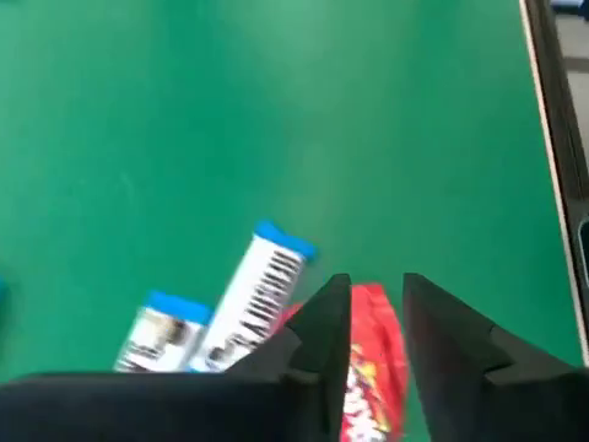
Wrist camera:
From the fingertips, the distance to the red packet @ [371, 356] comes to 94 mm.
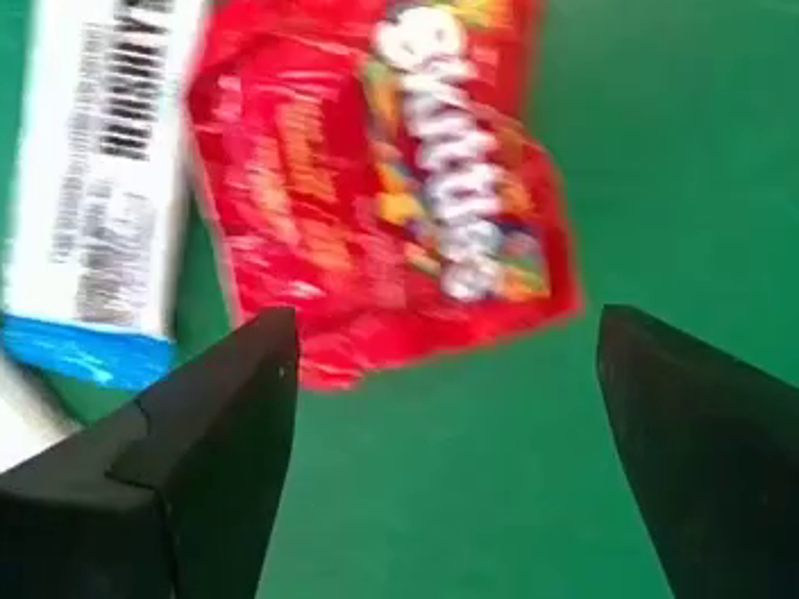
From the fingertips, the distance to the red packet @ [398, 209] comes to 37 mm.
